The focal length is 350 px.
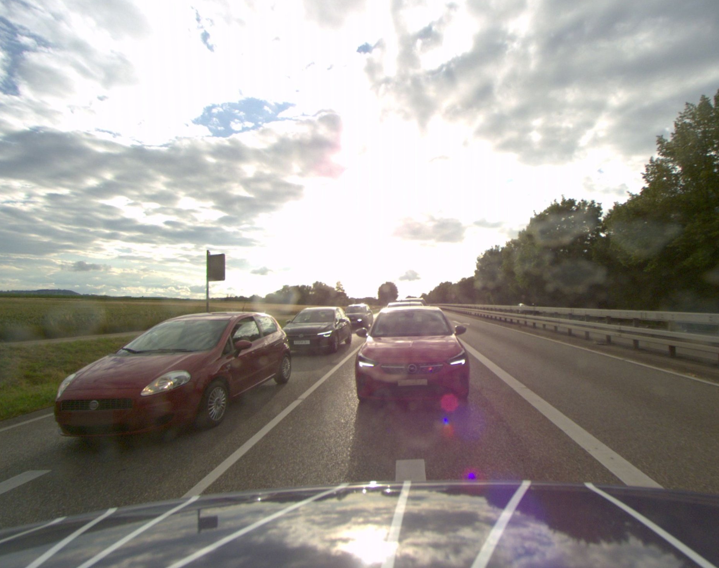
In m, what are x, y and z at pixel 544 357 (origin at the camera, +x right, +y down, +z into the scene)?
(5.19, 2.06, 9.16)

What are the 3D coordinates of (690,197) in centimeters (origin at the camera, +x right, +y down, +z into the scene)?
(1852, -485, 1768)

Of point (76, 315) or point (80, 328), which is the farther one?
point (76, 315)

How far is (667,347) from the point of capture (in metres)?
6.77

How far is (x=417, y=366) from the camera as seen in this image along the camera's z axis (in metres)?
4.65

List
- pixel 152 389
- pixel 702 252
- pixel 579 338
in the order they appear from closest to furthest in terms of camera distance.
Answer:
pixel 152 389 < pixel 579 338 < pixel 702 252

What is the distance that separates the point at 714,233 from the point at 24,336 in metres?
31.1

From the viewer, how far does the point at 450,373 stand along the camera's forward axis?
192 inches

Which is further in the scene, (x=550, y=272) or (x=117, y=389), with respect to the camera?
(x=550, y=272)

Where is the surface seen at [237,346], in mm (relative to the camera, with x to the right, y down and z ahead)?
(-1903, 1018, 5935)

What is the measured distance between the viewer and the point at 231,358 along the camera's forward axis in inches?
206

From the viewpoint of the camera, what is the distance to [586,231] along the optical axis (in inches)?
1404

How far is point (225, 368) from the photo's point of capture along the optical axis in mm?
5163

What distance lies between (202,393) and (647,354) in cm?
1048

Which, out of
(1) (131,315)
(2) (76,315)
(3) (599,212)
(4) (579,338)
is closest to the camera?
(4) (579,338)

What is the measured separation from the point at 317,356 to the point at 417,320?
604cm

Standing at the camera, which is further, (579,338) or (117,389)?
(579,338)

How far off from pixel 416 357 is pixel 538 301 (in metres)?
49.6

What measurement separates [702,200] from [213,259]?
28488 mm

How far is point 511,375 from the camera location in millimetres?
7173

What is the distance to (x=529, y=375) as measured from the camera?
719cm

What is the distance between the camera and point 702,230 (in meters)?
16.4

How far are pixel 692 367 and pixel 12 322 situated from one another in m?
23.1
